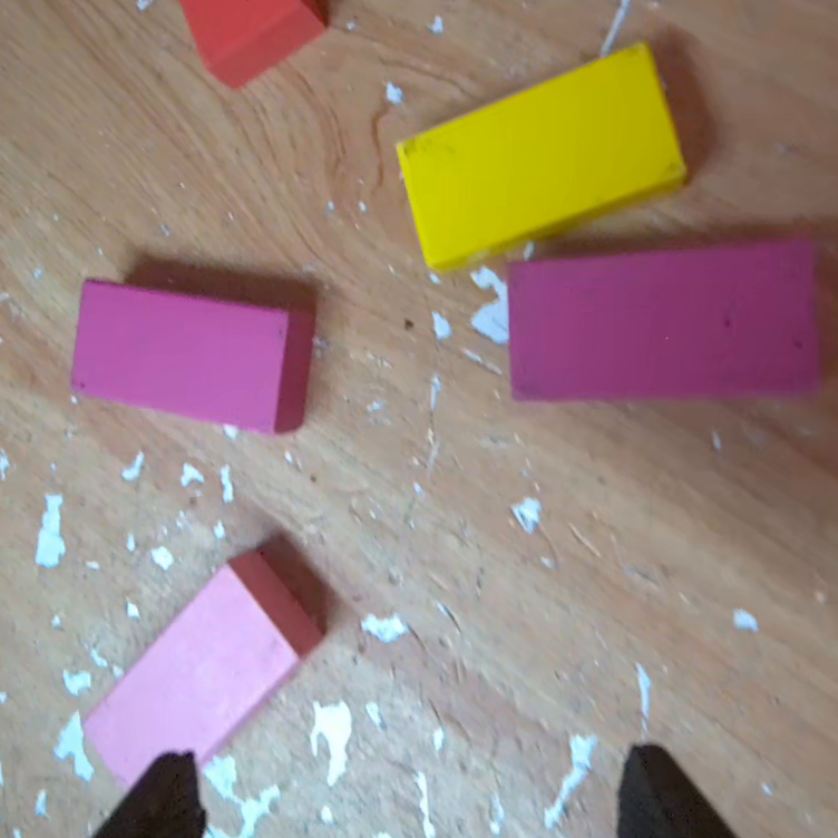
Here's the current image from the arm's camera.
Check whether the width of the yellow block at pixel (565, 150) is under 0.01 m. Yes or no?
no
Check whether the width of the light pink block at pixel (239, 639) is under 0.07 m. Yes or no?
yes
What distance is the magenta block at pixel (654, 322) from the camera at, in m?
0.156 m
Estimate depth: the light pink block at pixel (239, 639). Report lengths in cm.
18.5 cm
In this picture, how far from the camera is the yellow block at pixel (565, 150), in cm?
16.3 cm
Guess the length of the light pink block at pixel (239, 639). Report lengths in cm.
6.5 cm
